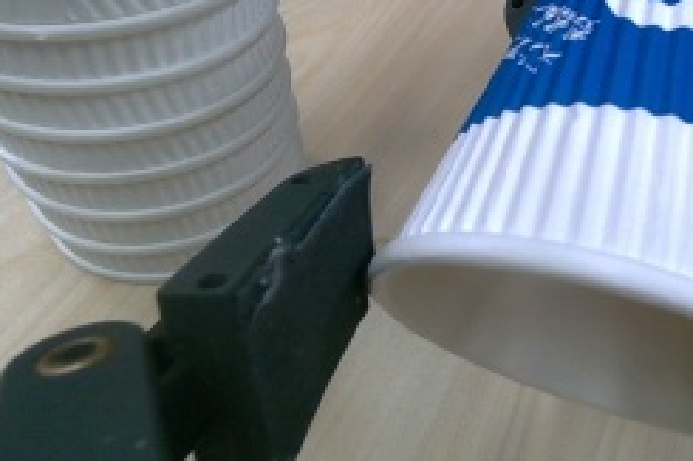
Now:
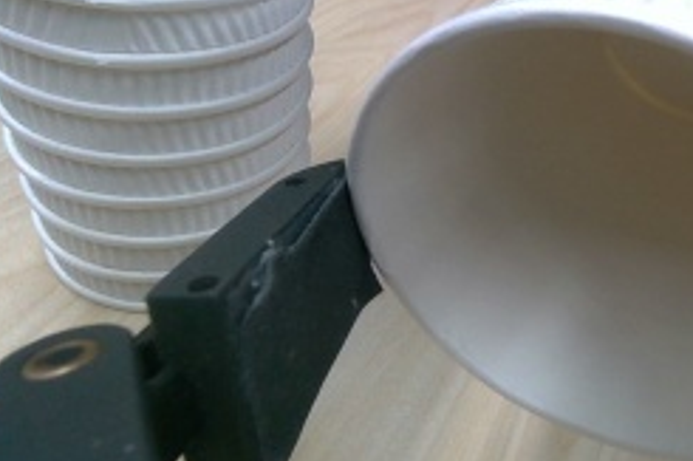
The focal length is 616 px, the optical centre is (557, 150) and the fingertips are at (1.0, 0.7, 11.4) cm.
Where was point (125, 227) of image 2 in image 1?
[113, 202]
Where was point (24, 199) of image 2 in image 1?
[13, 182]
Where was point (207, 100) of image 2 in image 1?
[168, 64]
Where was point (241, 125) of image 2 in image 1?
[211, 88]
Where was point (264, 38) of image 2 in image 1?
out of view
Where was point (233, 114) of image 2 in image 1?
[199, 77]
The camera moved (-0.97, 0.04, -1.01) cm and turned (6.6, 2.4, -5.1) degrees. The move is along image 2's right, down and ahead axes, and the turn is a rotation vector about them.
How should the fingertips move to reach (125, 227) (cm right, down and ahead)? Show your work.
In image 1: (113, 202)
Lens distortion: small
With the camera's turn undone = (113, 202) rotated by (-6.6, -2.4, 5.1) degrees = (60, 234)
Parallax in x = 60 - 125 = -65 px
Pixels from centre = 60 - 557 = -497 px
Depth = (focal length * move right - pixels from centre * move ahead) / parallax = (616 * (-0.97) - (-497) * (-1.01)) / (-65) = (-597.52 - 501.97) / (-65) = -1099.49 / (-65) = 16.9 cm
Right of the camera = (x - centre x) * depth / focal length = (125 - 557) * 16.9 / 616 = -11.9 cm
Down from the camera = (y - centre y) * depth / focal length = (227 - 150) * 16.9 / 616 = 2.1 cm
From the fingertips = (right, down, depth) - fingertips = (-11.9, 2.1, 16.9) - (1.0, 0.7, 11.4) = (-12.9, 1.4, 5.5) cm
If I closed now, would that point be between the fingertips? no
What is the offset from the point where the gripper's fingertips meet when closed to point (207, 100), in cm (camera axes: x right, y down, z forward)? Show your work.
In image 1: (168, 64)
Lens distortion: small
With the camera's turn undone = (168, 64) rotated by (-6.6, -2.4, 5.1) degrees = (142, 98)
Parallax in x = 142 - 207 = -65 px
Pixels from centre = 142 - 557 = -415 px
Depth = (focal length * move right - pixels from centre * move ahead) / parallax = (616 * (-0.97) - (-415) * (-1.01)) / (-65) = (-597.52 - 419.15) / (-65) = -1016.67 / (-65) = 15.6 cm
Right of the camera = (x - centre x) * depth / focal length = (207 - 557) * 15.6 / 616 = -8.9 cm
Down from the camera = (y - centre y) * depth / focal length = (100 - 150) * 15.6 / 616 = -1.3 cm
From the fingertips = (right, down, depth) - fingertips = (-8.9, -1.3, 15.6) - (1.0, 0.7, 11.4) = (-9.9, -2.0, 4.2) cm
If I closed now, would that point be between the fingertips? no
